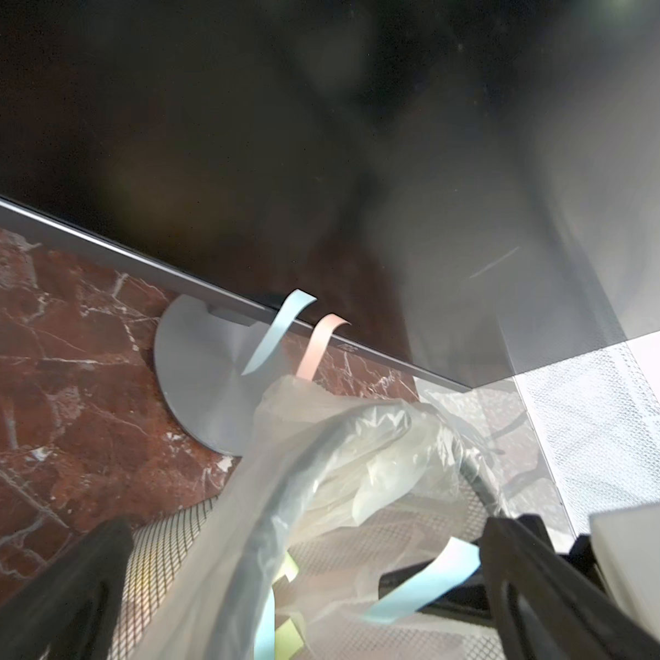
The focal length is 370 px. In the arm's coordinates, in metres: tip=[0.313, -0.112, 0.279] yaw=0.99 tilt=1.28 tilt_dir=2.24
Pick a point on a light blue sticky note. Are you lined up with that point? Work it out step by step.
Light blue sticky note: at (455, 565)
Spot straight below the gripper: (3, 602)
Gap right in the picture ≈ 0.114 m
Gap up in the picture ≈ 0.007 m
Picture right, in the arm's axes = (cos(yaw), sin(yaw)) = (cos(0.99), sin(0.99)) = (0.549, 0.836)
Picture up, in the arm's axes = (-sin(yaw), cos(yaw)) = (-0.836, 0.549)
Move = gap right × picture right + gap up × picture up = 0.114 × (0.549, 0.836) + 0.007 × (-0.836, 0.549) = (0.057, 0.099) m
Target = tip + move = (0.313, -0.112) + (0.057, 0.099) = (0.370, -0.013) m
Length of the move = √(0.057² + 0.099²) = 0.114 m
Lined up (within 0.02 m)? 0.114 ≥ 0.02, so no
